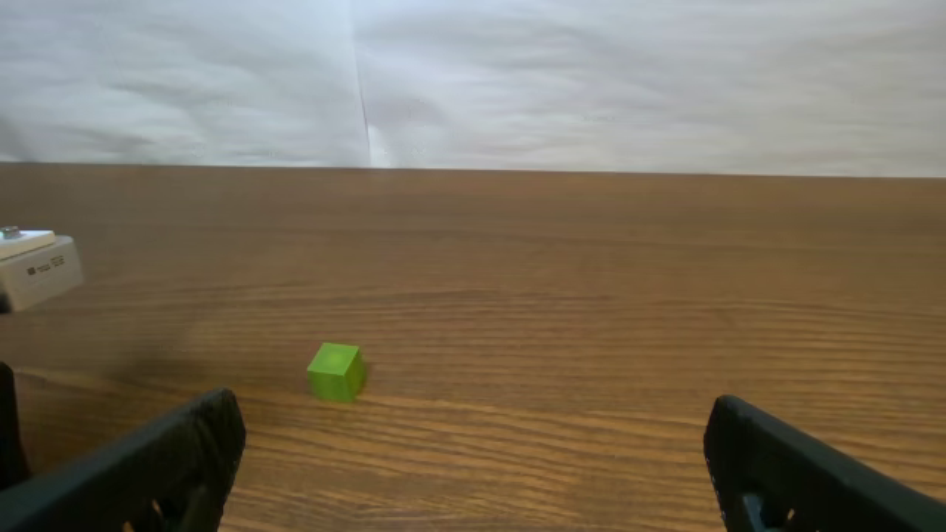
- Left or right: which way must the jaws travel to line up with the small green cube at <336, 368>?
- Left
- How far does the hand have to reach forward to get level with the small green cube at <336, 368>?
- 0.172 m
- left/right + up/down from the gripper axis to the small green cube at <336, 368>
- 0.091 m to the left, 0.131 m down
